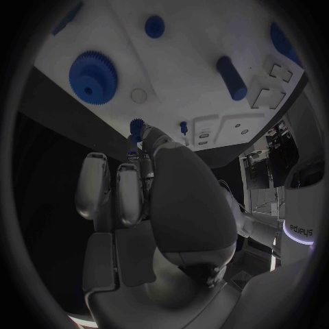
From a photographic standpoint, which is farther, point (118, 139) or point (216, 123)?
point (118, 139)

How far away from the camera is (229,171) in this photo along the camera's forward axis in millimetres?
1281

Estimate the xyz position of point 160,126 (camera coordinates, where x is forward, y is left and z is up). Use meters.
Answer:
(0.185, 0.004, 0.063)

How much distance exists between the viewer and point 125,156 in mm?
333

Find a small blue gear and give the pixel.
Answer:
(137, 128)

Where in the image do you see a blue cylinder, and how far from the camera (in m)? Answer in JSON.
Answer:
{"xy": [232, 77], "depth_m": 0.052}

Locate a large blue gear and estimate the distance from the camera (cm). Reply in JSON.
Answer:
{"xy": [93, 77], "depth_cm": 6.0}

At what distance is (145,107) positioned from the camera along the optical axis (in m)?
0.136

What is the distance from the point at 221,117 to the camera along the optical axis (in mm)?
157

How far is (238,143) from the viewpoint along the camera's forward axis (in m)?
0.260

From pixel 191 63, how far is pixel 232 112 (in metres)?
0.131

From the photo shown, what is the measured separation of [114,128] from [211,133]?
221 mm

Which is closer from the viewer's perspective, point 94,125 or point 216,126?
point 94,125

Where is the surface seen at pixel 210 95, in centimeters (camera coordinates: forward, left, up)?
(11.4, -7.3, 8.5)

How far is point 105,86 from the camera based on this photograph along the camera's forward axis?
3.05 inches

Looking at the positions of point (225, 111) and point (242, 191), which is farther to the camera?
point (242, 191)

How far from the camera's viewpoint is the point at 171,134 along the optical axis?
21.5 cm

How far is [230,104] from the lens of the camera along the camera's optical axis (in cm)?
12.5

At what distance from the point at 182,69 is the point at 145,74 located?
0.147ft

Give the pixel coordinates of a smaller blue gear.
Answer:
[153,26]

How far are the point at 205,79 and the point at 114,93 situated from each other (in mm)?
110
